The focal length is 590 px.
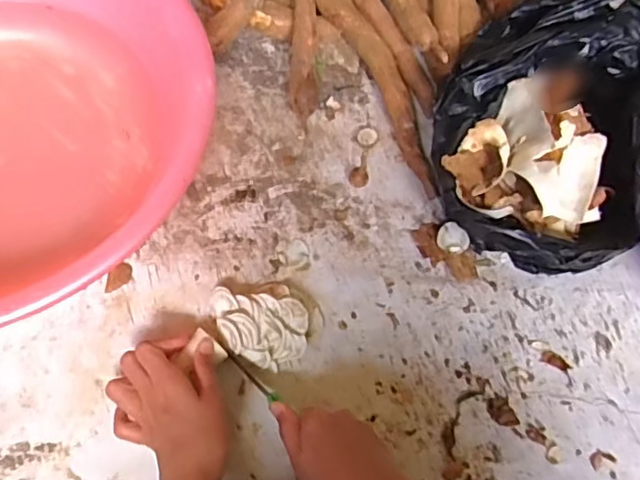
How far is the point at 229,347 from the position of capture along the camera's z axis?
49.2 centimetres

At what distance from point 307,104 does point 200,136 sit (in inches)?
6.96

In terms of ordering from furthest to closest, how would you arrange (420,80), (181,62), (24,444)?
(420,80) → (181,62) → (24,444)

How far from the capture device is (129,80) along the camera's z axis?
0.577 meters

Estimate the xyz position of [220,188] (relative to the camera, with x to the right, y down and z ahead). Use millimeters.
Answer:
(-98, -51, 574)

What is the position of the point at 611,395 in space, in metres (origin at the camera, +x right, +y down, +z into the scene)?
(0.252, 0.134, 0.530)

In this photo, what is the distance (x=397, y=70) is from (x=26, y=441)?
49.0 centimetres

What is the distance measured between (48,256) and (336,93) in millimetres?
333

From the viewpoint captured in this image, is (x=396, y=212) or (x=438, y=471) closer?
(x=438, y=471)

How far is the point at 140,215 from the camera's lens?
43.3cm

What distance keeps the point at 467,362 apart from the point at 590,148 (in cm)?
23.6

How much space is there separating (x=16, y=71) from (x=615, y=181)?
0.598 metres

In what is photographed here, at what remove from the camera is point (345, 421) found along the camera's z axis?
42.7cm

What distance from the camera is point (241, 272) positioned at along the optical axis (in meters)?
0.536

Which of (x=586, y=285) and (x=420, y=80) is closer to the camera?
(x=586, y=285)

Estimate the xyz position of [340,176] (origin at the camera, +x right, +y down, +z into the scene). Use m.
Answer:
(0.020, -0.065, 0.595)

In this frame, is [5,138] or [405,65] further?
[405,65]

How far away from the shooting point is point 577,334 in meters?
0.546

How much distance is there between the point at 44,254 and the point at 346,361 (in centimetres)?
27.7

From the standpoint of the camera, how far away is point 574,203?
55.1cm

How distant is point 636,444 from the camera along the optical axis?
512mm

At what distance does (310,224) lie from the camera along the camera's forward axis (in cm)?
56.8

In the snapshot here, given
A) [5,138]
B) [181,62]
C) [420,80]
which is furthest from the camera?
[420,80]
